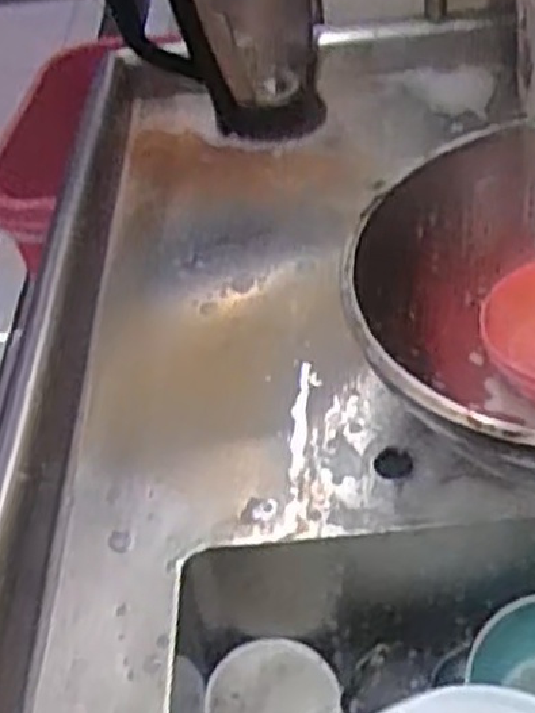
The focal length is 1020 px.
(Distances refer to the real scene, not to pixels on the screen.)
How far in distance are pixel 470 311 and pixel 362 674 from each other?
0.935 ft

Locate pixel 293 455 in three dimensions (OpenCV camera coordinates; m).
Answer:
(0.020, 0.073, 0.773)

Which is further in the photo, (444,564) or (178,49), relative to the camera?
(178,49)

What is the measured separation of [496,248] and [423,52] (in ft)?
1.198

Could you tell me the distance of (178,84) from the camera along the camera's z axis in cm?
113.5

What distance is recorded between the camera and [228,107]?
1035 millimetres

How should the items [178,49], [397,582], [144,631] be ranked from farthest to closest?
[178,49] > [397,582] > [144,631]

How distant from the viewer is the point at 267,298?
0.887 metres

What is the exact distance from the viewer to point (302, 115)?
105.9 centimetres

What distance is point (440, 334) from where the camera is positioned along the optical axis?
806 millimetres

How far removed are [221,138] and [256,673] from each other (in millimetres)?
554

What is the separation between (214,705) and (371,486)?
0.647 ft

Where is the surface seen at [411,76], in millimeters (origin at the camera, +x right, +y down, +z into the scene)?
(156, -306, 1087)

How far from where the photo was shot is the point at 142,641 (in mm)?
675

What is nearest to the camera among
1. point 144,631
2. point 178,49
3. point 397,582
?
point 144,631

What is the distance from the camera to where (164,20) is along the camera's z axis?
0.979m

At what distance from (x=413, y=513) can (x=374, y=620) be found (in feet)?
0.388

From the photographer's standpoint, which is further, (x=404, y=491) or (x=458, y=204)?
(x=458, y=204)

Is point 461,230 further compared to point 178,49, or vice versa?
point 178,49

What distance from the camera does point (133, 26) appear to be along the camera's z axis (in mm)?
990

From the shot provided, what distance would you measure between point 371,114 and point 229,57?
180 millimetres

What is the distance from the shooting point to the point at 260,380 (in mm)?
820

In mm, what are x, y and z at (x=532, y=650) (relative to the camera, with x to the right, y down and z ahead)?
(200, 220, 770)
